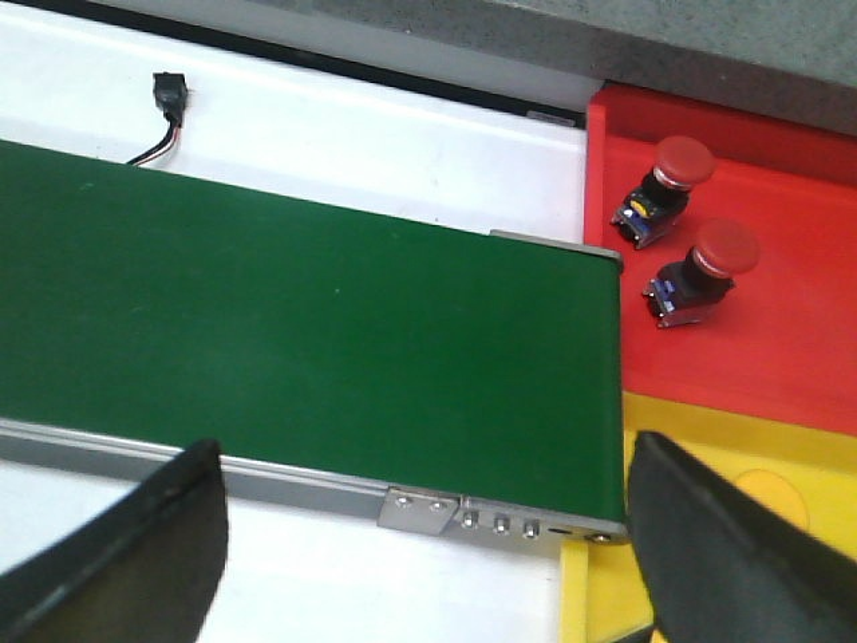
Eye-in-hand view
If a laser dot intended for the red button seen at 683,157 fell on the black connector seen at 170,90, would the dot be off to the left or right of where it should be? left
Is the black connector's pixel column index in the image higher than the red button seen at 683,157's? no
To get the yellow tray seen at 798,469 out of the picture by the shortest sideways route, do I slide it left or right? right
